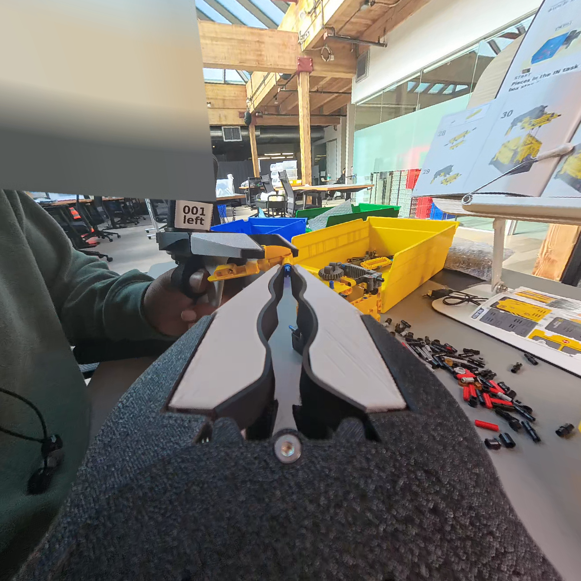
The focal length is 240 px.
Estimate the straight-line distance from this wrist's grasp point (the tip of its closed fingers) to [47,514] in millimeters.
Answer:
238

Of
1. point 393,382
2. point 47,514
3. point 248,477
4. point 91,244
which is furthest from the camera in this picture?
point 91,244

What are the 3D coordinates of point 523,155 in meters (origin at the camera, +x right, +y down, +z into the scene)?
(0.268, -0.155, 0.279)

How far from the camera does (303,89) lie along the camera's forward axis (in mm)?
4878

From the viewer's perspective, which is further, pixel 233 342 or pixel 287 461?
pixel 233 342

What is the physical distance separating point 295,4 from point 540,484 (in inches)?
271.11

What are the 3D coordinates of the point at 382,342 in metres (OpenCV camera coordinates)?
(0.031, 0.018, 0.083)

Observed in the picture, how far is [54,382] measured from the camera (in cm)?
23.3

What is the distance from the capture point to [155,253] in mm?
3684

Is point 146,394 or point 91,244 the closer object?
point 146,394

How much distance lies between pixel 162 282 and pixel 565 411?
1.318 ft

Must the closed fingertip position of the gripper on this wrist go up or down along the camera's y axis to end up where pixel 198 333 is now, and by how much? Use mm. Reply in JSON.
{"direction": "down", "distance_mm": 30}

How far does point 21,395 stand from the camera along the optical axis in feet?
0.646

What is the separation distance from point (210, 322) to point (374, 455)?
6.6cm

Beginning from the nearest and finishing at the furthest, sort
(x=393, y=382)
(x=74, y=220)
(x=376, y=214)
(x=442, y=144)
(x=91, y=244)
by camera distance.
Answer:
(x=393, y=382)
(x=442, y=144)
(x=376, y=214)
(x=74, y=220)
(x=91, y=244)

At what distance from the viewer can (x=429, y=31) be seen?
371.9 centimetres

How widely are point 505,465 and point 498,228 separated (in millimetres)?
300

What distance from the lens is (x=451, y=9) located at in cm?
339.1

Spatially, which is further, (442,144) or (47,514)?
(442,144)

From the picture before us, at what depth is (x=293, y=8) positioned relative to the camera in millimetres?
4541

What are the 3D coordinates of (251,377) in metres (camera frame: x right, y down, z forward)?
(-0.011, 0.025, 0.071)

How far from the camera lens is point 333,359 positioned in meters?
0.077

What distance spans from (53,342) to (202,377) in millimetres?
285

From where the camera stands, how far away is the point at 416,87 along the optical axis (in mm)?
4288

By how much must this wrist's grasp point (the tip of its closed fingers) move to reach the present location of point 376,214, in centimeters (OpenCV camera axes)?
(26.6, -22.1, 60.3)

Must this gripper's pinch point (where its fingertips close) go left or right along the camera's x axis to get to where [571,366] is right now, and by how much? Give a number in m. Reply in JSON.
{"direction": "right", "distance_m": 0.298}

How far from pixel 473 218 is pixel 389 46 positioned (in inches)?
134.90
